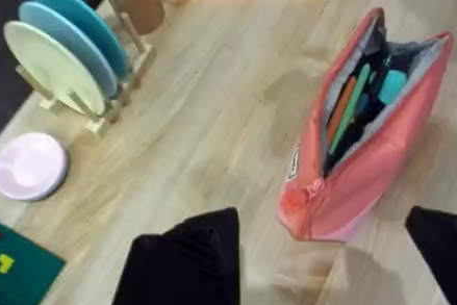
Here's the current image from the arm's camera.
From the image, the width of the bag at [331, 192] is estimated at 89 mm.
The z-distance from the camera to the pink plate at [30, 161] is 423 mm.
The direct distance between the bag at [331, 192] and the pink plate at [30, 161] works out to 331 mm.
